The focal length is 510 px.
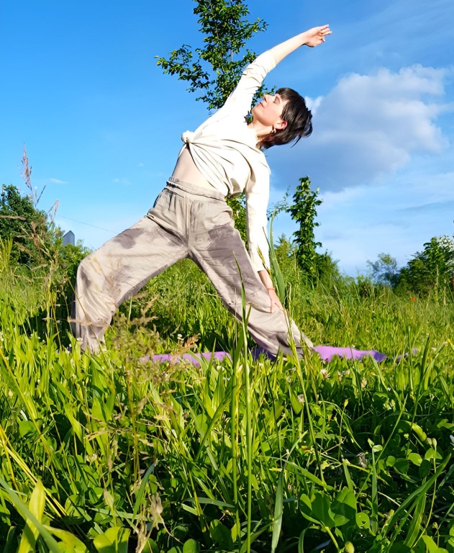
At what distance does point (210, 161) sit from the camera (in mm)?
3447

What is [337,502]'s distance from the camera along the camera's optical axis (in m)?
1.18

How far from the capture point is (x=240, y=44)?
1116 cm

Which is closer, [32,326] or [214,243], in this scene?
[214,243]

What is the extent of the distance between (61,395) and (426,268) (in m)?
13.0

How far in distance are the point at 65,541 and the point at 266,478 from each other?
0.58 m

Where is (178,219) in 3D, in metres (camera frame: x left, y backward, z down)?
(0.32, -3.34, -0.37)

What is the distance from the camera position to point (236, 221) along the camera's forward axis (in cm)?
1020

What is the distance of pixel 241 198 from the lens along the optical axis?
34.3 feet

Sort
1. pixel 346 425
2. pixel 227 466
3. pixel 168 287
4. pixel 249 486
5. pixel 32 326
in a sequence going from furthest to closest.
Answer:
pixel 168 287, pixel 32 326, pixel 346 425, pixel 227 466, pixel 249 486

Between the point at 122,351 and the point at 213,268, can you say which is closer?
the point at 122,351

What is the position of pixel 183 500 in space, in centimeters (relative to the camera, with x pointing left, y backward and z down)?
(11, -133, 59)

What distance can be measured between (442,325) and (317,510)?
13.9 feet

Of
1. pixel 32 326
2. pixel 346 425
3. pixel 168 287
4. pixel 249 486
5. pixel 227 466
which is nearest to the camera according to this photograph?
pixel 249 486

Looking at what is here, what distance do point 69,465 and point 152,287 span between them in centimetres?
467

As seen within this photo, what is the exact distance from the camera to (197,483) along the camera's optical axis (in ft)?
4.71

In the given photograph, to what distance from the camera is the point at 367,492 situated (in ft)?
5.07

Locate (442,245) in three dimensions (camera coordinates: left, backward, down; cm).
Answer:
(-643, -1509, -91)

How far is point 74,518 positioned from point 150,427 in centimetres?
31

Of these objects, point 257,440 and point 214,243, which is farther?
point 214,243

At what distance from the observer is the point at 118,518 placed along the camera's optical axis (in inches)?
52.5

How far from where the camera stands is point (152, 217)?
343 centimetres

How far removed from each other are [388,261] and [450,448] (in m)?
17.6
